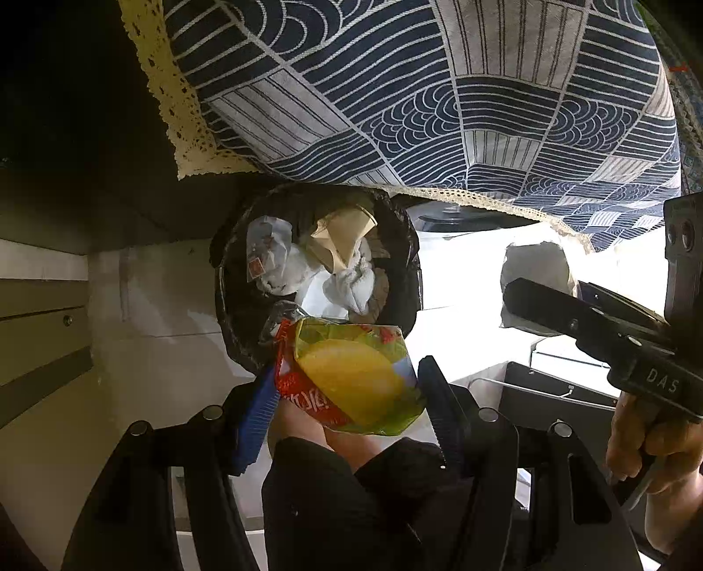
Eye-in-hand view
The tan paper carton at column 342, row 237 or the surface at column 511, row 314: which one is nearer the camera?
The surface at column 511, row 314.

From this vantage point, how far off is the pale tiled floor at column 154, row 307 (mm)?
Approximately 643 mm.

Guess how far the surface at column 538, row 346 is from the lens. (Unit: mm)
Approximately 1268 mm.

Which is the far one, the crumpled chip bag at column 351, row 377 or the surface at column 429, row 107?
The surface at column 429, row 107.

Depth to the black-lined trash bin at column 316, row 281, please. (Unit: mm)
Approximately 362 mm.

